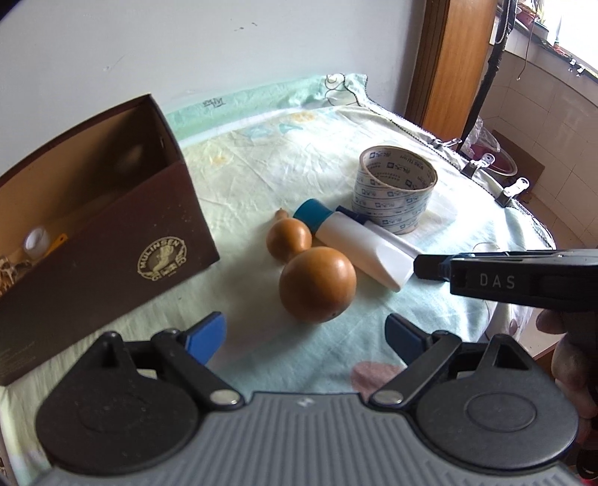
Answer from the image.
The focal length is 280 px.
Q: Estimate depth: the pen at pixel [388, 239]. Tell me briefly.
A: 26.4 cm.
Q: Give me the direct distance from the white bottle at pixel [364, 248] to the point at [234, 257]. Answer in a sentence.
A: That's roughly 11.8 cm.
Q: Find the real distance, not the image one, between the brown gourd at pixel [312, 274] and the pen at pixel [388, 239]. Tell me briefly.
A: About 12.0 cm, straight-line.
Q: Between the white bottle at pixel [364, 248] and the open brown box at pixel [111, 239], which is at greater depth? Answer in a sentence.
A: It's the white bottle.
Q: Which of the point at [424, 387] and the point at [166, 30] is the camera farther from? Answer in a sentence.
A: My answer is the point at [166, 30].
Q: What is the distance between the camera and the brown gourd at pixel [312, 274]? Tell me briefly.
A: Somewhere near 17.4 cm.
Q: hey which is further back, the point at [431, 124] or the point at [299, 330]
Answer in a sentence.
A: The point at [431, 124] is deeper.
Q: Say the depth of the point at [234, 257]. Tell me briefly.
A: Looks like 25.1 cm.
